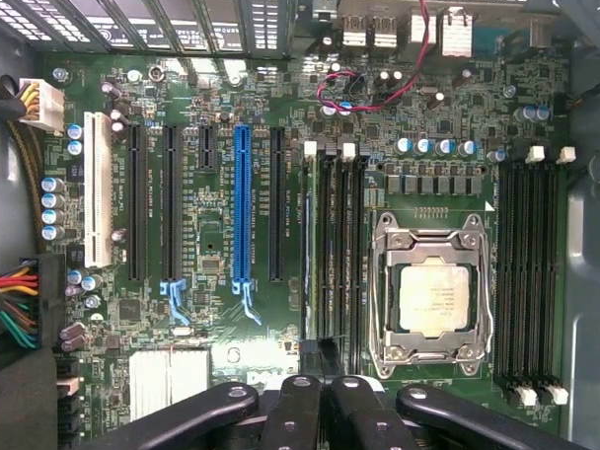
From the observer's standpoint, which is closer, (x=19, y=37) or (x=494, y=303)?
(x=19, y=37)

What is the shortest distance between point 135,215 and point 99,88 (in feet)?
0.254

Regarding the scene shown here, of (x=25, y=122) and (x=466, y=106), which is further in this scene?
(x=466, y=106)

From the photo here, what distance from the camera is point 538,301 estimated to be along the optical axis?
0.805 ft

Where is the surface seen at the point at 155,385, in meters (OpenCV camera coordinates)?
(-0.085, 0.094, 0.225)

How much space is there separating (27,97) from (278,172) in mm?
134

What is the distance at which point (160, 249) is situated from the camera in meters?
0.230

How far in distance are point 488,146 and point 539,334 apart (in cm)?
12.5

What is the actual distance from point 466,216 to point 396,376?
10.9 cm

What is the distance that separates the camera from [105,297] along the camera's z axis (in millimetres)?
228

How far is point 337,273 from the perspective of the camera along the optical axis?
0.775ft

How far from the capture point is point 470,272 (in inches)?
9.55

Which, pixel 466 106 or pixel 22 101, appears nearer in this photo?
pixel 22 101

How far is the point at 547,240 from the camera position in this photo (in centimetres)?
24.4

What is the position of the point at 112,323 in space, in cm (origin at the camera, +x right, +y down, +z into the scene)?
(-11.1, 5.8, 22.9)

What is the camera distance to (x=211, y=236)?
0.232m

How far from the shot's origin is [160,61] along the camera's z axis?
0.750 ft
